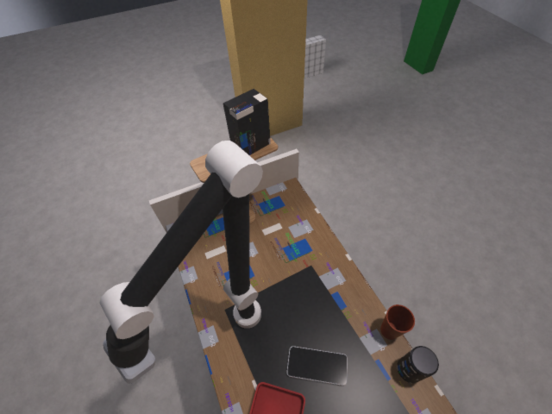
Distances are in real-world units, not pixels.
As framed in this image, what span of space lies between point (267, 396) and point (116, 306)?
51.5 centimetres

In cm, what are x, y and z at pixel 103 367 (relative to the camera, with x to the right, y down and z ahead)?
(-80.1, 74.5, 145.8)

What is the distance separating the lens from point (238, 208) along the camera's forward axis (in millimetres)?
524

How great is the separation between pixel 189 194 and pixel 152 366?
594 millimetres

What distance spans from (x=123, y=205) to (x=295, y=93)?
4.495 ft

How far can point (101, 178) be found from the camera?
2.18 metres

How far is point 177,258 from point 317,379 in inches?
22.44

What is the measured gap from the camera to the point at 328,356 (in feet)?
2.83

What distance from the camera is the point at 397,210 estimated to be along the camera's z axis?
193.7 centimetres

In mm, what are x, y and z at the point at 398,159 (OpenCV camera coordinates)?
(855, -327, 2190)

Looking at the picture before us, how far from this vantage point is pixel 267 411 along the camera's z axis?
797 mm

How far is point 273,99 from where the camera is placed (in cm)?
214.5

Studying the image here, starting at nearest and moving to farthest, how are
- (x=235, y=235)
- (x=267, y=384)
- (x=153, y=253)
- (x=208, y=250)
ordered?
(x=153, y=253), (x=235, y=235), (x=267, y=384), (x=208, y=250)

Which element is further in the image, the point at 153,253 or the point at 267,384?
the point at 267,384

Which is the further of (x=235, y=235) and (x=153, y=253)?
(x=235, y=235)

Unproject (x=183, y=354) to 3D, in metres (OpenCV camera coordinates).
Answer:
(-0.437, 0.692, 1.482)

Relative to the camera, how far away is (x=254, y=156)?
0.90 m

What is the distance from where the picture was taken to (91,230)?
75.57 inches

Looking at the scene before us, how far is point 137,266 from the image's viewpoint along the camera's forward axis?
5.782 feet

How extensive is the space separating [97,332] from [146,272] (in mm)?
1361

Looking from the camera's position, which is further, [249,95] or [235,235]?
[249,95]

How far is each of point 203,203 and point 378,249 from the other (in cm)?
149.3

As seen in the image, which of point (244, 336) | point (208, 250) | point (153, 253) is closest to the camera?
point (153, 253)
